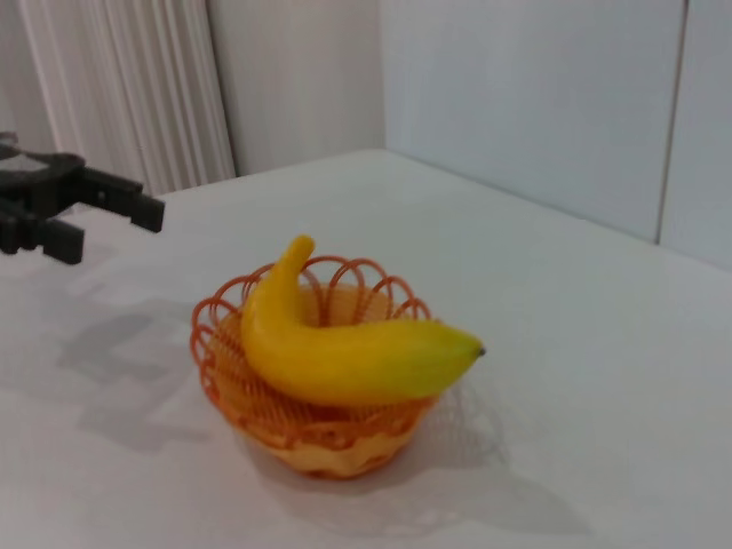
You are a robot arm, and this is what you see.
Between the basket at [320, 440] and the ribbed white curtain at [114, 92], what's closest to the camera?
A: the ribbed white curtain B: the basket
B
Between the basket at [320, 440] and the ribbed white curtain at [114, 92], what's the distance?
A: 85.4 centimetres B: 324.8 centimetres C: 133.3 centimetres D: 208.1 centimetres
C
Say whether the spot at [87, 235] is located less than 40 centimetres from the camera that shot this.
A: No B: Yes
A
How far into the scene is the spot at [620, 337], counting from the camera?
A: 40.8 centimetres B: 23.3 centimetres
A
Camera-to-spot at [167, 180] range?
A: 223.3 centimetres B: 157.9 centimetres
B
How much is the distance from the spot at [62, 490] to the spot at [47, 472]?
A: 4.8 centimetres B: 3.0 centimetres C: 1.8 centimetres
C
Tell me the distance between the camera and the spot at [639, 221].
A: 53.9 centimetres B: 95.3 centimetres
A
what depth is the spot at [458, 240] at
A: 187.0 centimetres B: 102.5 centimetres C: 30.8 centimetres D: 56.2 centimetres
D
